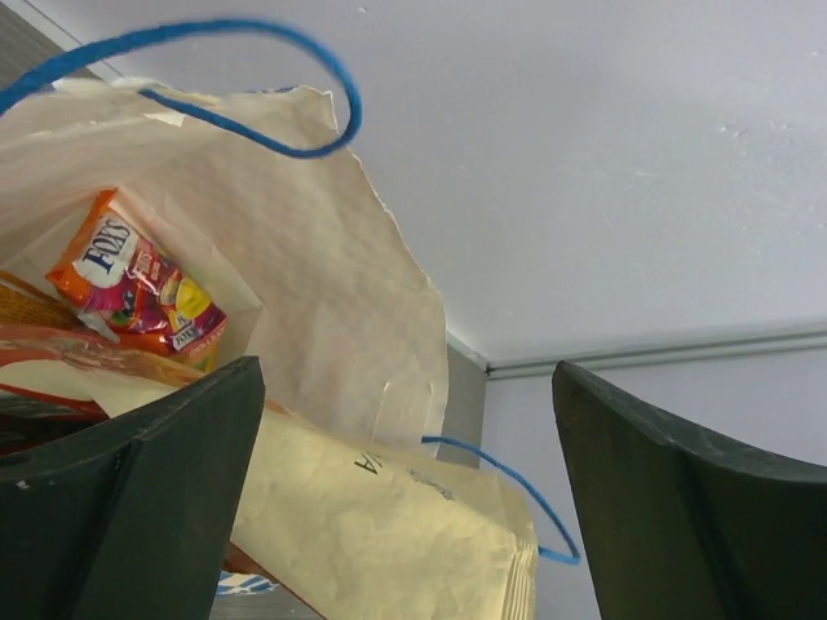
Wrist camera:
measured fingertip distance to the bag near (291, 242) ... 26 cm
